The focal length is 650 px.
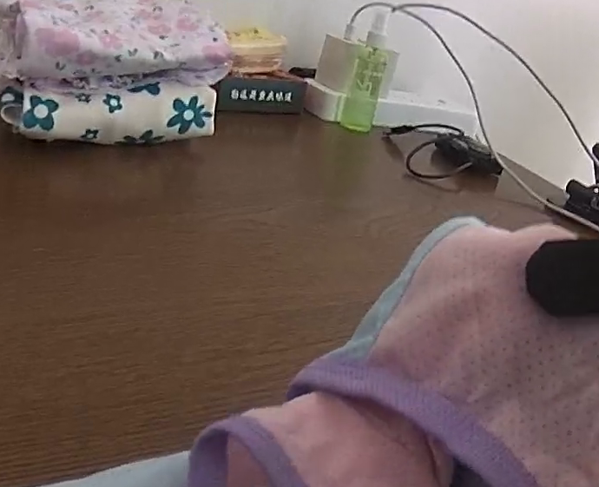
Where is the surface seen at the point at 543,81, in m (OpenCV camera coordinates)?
(0.370, -0.264, 0.939)

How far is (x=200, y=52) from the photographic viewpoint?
460 millimetres

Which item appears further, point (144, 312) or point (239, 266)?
point (239, 266)

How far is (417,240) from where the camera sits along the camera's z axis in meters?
0.42

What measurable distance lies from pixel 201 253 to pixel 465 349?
202 mm

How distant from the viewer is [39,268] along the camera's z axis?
0.964 ft

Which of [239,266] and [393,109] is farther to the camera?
[393,109]

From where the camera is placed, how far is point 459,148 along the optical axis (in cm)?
61.9

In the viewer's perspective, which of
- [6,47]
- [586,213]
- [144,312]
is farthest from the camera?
[586,213]

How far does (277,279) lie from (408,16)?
1.875 feet

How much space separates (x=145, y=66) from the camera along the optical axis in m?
0.44

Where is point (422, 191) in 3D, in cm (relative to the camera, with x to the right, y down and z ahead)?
(9.9, -4.4, 52.1)

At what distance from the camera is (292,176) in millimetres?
480

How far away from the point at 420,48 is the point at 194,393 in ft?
2.26

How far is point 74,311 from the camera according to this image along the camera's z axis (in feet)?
0.88

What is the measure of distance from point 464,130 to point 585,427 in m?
0.66

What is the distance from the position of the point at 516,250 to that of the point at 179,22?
38.6 cm

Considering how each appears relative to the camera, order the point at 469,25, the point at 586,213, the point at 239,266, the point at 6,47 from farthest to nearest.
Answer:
1. the point at 469,25
2. the point at 586,213
3. the point at 6,47
4. the point at 239,266

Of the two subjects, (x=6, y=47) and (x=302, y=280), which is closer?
(x=302, y=280)

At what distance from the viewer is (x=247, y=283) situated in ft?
1.05

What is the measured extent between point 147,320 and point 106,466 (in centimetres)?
8.9

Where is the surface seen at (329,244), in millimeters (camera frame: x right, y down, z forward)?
(17, 0, 382)

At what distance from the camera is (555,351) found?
150mm
